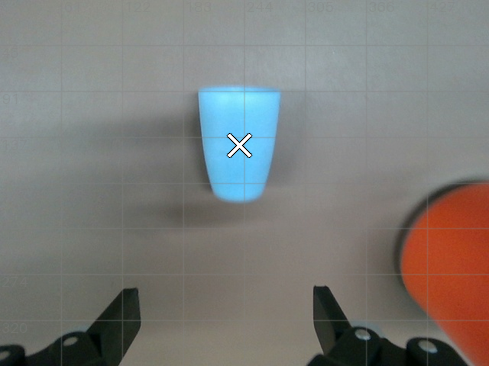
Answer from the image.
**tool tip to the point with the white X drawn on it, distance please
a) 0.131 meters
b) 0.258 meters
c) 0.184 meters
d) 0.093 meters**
a

